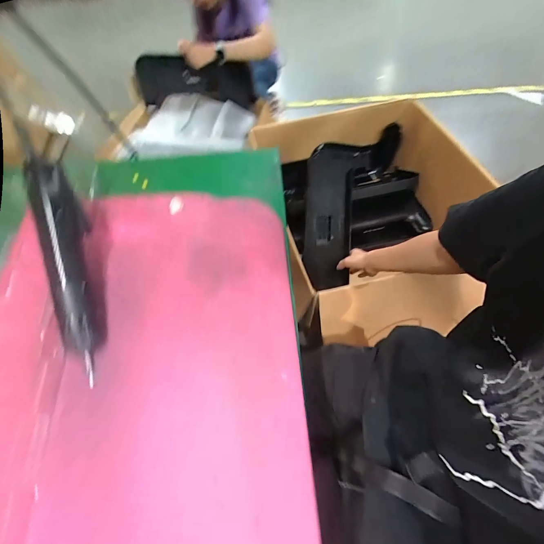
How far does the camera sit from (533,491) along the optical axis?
21.0 centimetres

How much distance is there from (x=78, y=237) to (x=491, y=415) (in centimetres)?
44.1

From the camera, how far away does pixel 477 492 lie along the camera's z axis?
27.3 cm

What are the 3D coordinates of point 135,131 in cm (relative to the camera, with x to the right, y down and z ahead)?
(-61.7, -63.3, 127.7)

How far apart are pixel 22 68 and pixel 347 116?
1.192 m

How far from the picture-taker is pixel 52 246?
27.1 cm

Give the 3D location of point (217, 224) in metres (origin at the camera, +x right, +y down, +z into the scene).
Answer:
(-0.068, -0.060, 0.354)

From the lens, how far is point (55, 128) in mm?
289

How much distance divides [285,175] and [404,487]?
34.42 inches

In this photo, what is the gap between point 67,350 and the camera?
0.271 meters

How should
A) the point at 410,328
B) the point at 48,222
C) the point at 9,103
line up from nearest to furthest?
the point at 48,222, the point at 410,328, the point at 9,103

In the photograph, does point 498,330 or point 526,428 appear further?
point 498,330

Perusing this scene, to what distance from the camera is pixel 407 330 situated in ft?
1.562

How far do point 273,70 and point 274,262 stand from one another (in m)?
1.414

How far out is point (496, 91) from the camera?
5.386 feet

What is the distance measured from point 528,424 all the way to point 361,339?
0.382m

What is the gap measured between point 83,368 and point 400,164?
106.2 cm

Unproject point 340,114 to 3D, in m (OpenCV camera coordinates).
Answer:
(0.204, -0.467, 0.837)

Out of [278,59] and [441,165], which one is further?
[278,59]

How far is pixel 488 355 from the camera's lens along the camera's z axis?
315 mm

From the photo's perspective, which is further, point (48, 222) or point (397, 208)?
point (397, 208)

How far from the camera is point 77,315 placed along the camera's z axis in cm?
27.6

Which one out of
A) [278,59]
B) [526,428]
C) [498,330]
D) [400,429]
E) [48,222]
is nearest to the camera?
[526,428]
